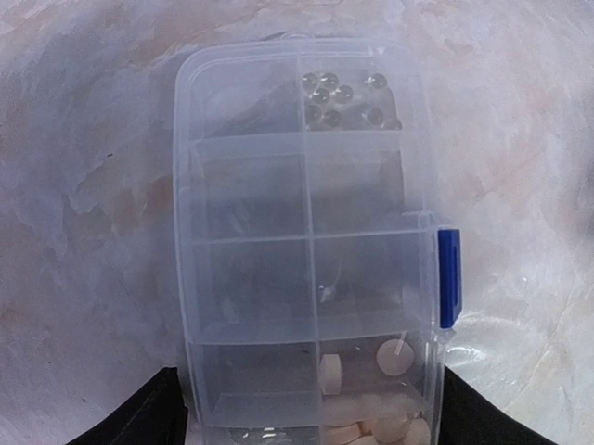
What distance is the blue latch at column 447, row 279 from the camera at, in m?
Estimated at 0.084 meters.
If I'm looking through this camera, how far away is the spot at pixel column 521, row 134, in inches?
Its depth is about 3.9 inches.
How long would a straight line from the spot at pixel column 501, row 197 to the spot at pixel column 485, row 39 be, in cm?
That's roughly 6.3 centimeters.
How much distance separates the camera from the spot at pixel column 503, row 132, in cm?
Somewhere near 9.8 centimeters.
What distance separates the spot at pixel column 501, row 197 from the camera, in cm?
The camera is 9.8 centimeters from the spot at pixel column 501, row 197.
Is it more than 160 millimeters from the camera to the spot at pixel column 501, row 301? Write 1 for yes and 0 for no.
0
